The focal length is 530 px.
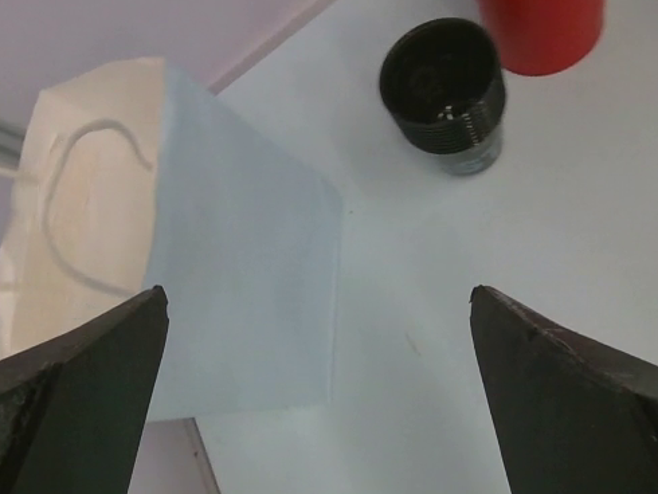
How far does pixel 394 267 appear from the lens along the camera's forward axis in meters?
0.504

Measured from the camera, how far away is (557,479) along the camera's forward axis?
0.315 ft

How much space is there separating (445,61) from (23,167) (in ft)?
1.066

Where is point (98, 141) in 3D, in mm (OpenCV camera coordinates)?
(-177, -81, 398)

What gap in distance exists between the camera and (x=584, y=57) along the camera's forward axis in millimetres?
476

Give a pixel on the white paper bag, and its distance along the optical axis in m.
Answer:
(198,273), 0.323 m

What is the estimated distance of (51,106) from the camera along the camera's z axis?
361 mm

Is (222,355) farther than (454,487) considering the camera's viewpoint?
No

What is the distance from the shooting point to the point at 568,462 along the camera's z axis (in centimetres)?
9.2

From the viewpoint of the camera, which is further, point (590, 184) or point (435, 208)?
point (435, 208)

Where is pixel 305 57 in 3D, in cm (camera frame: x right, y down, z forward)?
(-2.8, -22.2, 60.6)

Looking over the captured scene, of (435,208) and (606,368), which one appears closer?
(606,368)

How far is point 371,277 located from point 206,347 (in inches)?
8.61

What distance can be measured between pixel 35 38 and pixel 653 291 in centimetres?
61.1

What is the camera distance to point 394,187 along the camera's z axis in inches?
20.60

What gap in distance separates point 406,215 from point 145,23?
0.347 meters

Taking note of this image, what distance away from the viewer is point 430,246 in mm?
495

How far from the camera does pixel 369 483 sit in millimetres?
467
